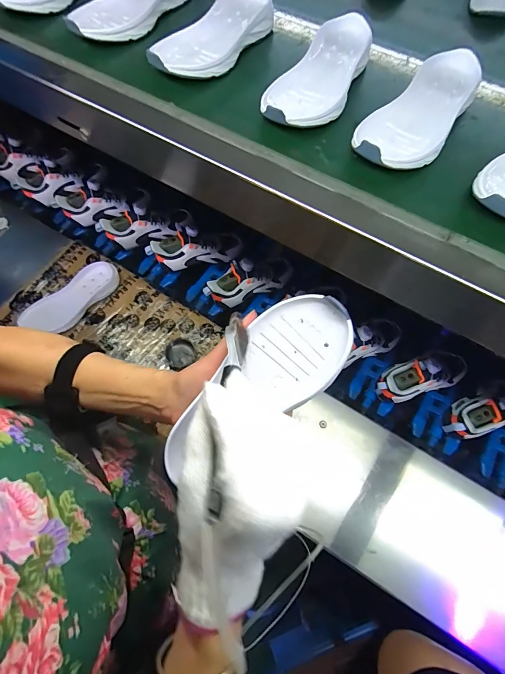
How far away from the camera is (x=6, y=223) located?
2.724 feet

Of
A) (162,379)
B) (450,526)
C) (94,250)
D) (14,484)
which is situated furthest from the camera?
(450,526)

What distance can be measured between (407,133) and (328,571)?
3.567 feet

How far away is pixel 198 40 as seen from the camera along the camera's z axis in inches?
18.40

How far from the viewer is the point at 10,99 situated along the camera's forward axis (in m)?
0.561

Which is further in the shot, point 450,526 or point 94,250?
point 450,526

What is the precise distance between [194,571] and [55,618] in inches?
3.06

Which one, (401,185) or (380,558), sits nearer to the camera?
(401,185)

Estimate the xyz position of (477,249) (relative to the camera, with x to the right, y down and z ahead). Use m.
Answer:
(0.235, -0.090, 0.348)

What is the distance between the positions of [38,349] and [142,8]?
1.648ft

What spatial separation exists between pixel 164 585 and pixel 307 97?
1.934ft

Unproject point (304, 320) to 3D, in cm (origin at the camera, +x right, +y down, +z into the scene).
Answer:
(4.6, -1.4, 29.9)

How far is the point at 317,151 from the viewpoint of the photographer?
400mm

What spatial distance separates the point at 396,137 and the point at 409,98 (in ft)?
0.187

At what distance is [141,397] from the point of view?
0.345m

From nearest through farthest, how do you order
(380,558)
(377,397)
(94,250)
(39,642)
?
(39,642) → (377,397) → (94,250) → (380,558)

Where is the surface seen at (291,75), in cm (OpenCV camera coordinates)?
(4.9, -32.7, 42.7)

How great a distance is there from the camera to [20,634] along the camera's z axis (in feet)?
0.537

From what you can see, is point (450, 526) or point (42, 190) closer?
point (42, 190)

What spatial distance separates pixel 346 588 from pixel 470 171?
100.2cm

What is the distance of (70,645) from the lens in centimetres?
18.7

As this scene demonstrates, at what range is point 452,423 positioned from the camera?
2.027ft

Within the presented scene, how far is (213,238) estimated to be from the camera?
767 mm
